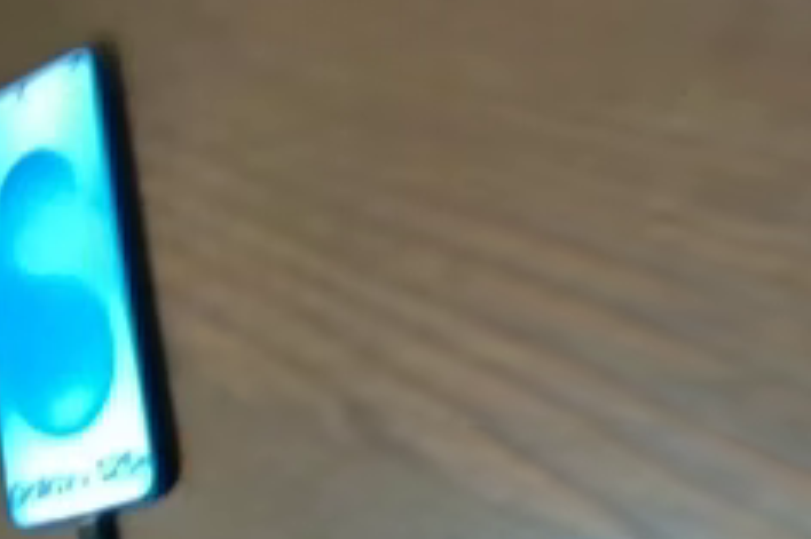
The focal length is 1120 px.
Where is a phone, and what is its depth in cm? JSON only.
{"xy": [49, 183], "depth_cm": 38.4}
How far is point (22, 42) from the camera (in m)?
0.406
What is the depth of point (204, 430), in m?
0.360
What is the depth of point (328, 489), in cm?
33.6
